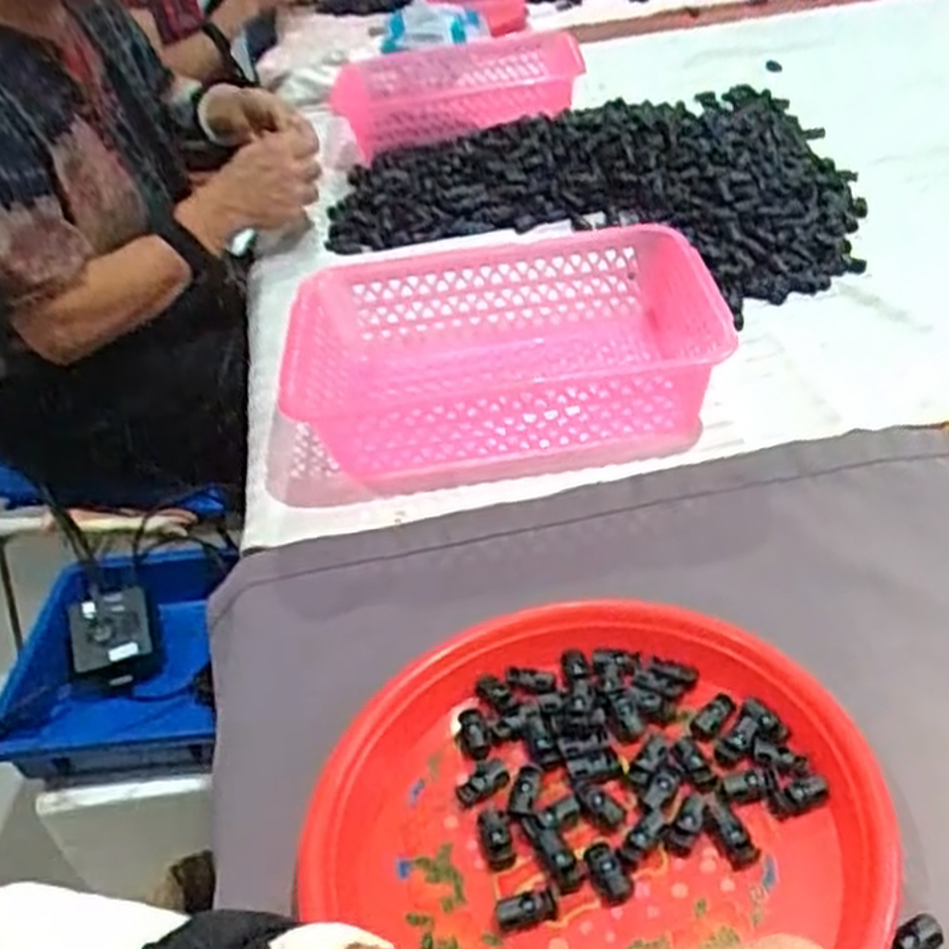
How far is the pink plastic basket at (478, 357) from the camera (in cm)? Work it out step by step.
Edges: (276, 398), (737, 334)
True size ~ 35.6 cm
Size in pixels = sqrt((737 - 276)**2 + (398 - 334)**2) = 465 px
Focal length ~ 980 px
Distance from the camera = focal length * true size / size in pixels = 980 * 35.6 / 465 = 75.0 cm
